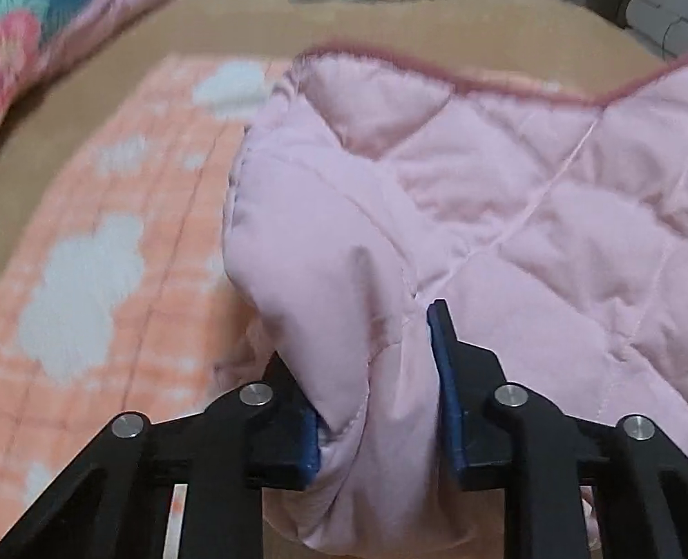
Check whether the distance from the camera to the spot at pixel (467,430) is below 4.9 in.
yes
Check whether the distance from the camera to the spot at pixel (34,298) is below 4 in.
no
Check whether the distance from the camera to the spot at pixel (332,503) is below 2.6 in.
no
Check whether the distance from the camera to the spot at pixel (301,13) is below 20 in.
no
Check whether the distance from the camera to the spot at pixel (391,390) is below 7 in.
yes
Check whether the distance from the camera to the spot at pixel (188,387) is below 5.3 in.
no
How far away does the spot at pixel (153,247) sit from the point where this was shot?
The camera is 11.3 in from the spot at pixel (153,247).
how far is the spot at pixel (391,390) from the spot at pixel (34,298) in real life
Roughly 11.0 in in a straight line.
